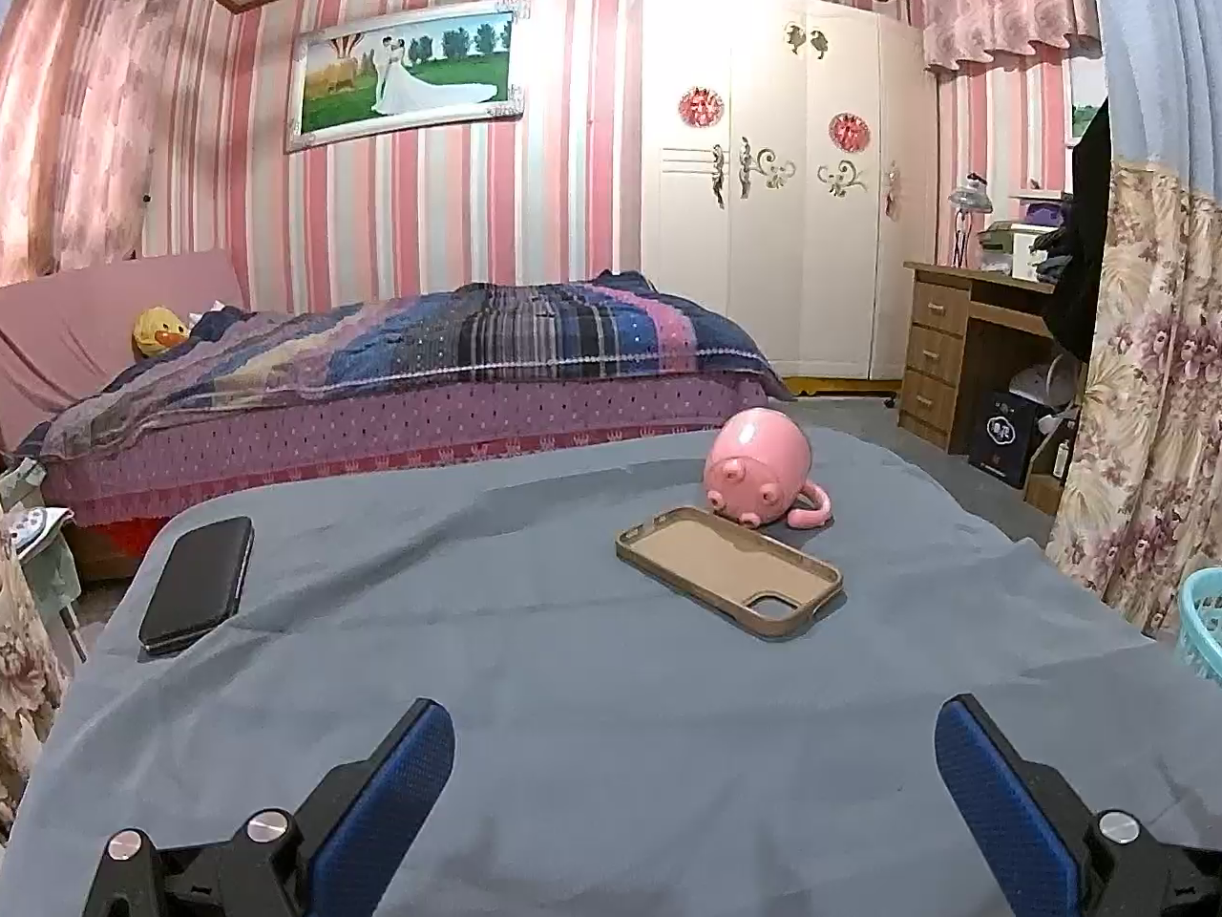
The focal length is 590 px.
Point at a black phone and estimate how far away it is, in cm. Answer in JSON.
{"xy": [198, 584], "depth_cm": 31.1}
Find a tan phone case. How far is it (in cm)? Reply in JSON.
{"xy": [730, 569], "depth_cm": 38.3}
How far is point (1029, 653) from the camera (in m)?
0.30
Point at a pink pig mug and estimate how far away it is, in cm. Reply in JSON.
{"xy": [759, 469], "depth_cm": 41.6}
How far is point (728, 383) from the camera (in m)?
1.30
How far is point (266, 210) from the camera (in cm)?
221.1
